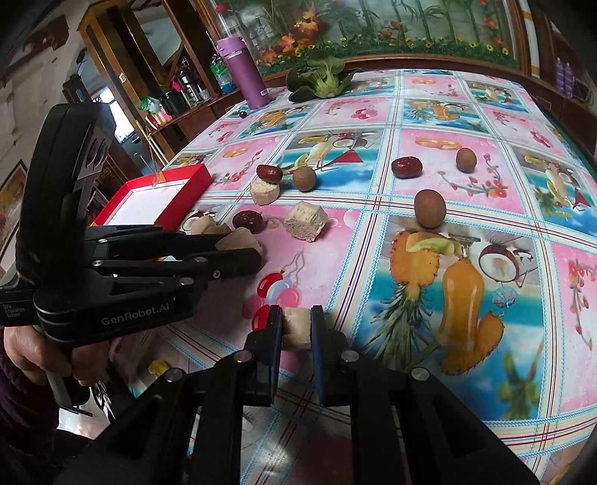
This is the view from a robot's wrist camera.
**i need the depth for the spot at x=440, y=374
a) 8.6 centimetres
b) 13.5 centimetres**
a

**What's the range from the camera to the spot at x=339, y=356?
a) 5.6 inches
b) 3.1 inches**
b

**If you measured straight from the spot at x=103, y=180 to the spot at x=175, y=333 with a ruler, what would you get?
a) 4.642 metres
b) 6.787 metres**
a

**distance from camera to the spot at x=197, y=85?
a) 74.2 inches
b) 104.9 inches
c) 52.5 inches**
c

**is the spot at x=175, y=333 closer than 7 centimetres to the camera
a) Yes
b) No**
b

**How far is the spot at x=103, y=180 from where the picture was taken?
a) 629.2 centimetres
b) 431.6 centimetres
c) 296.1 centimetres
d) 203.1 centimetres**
c

